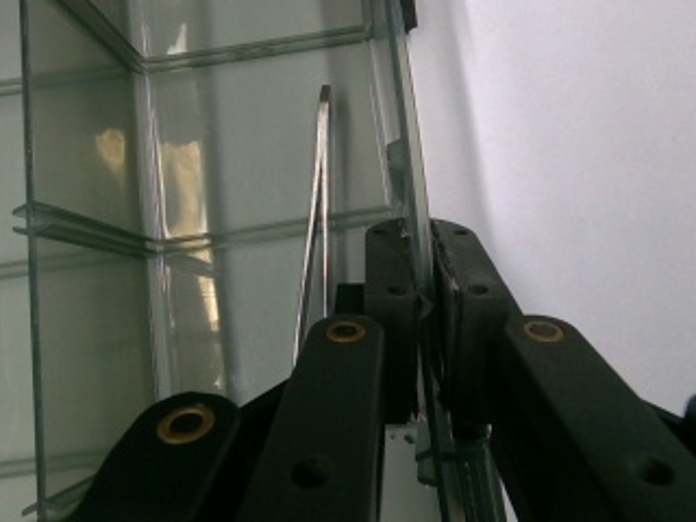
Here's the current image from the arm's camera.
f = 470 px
[INFO] estimated depth of the spot at x=451, y=107: 11.8cm.
[INFO] range to the spot at x=192, y=177: 12.4cm.
[INFO] the spot at x=520, y=199 depth estimate: 11.3cm.
[INFO] direct distance the spot at x=520, y=199–the spot at x=349, y=153: 4.4cm.
[INFO] viewer distance to the spot at x=112, y=325: 10.5cm.
[INFO] distance the spot at x=112, y=325 to the spot at x=192, y=177: 4.1cm.
[INFO] the spot at x=684, y=394 distance from viewpoint: 10.2cm.
[INFO] the spot at x=342, y=279 depth estimate: 11.6cm.
